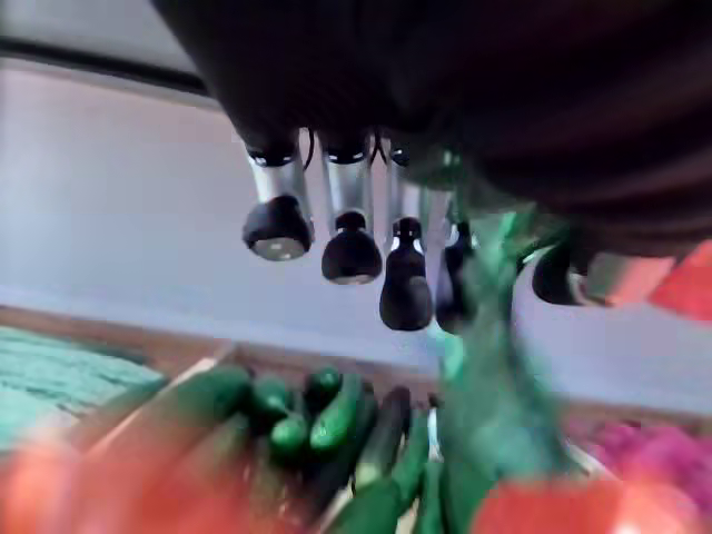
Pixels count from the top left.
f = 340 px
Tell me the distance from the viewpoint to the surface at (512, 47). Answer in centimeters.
5.0
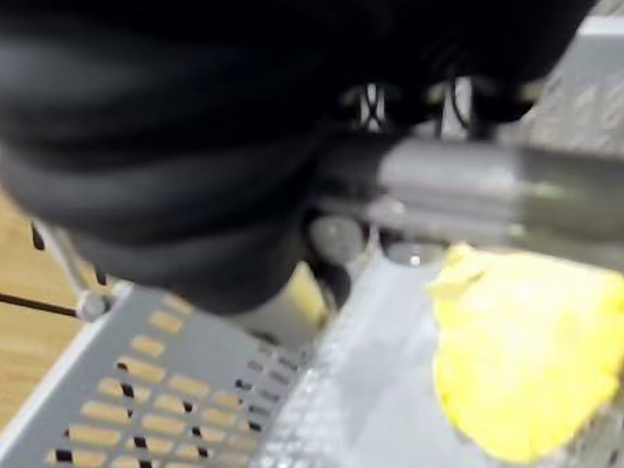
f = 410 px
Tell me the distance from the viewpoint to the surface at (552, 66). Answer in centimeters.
8.4
